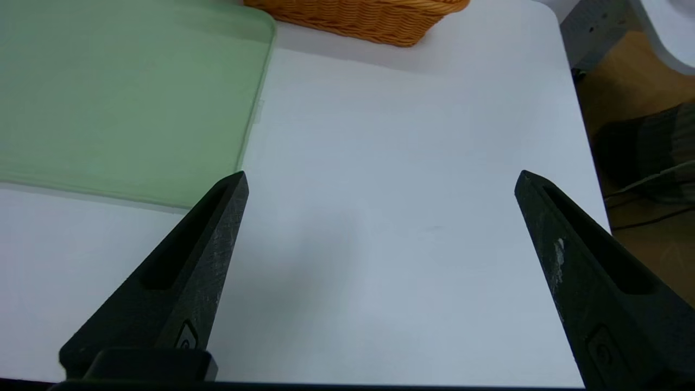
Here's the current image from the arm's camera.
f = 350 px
(1) What depth does the camera see the surface at x=17, y=226 at?
Solution: approximately 29 centimetres
(2) Range to the surface at x=672, y=127?
Solution: approximately 111 centimetres
(3) How far is the surface at x=442, y=199 from where the picture was taken?
Solution: approximately 36 centimetres
(4) how far behind the surface at x=319, y=267, depth-wise, is the surface at x=607, y=66?
Solution: approximately 137 centimetres
(5) Camera-to-surface at x=555, y=71 range?
Solution: approximately 48 centimetres
